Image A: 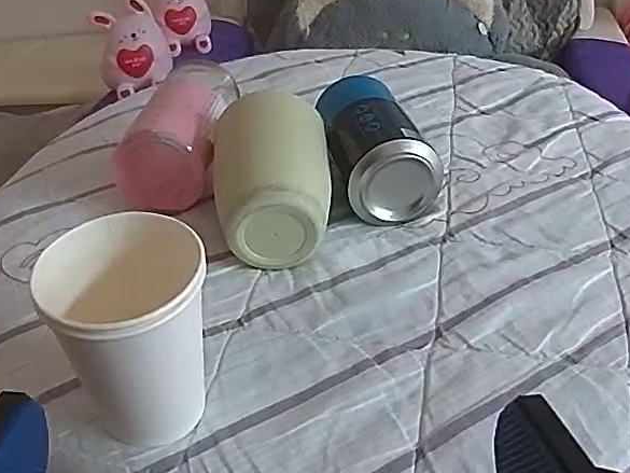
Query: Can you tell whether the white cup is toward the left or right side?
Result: left
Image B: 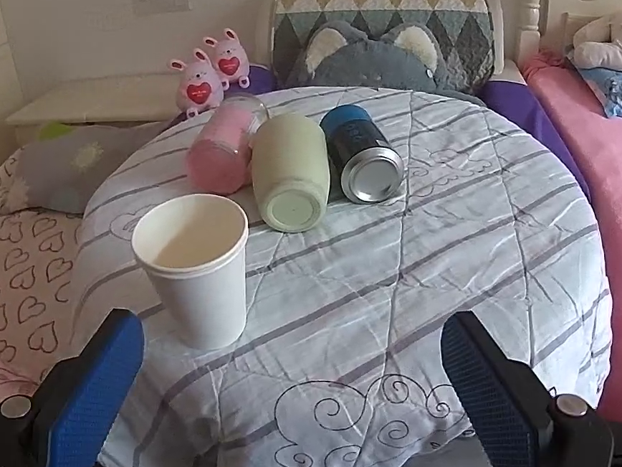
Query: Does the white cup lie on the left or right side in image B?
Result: left
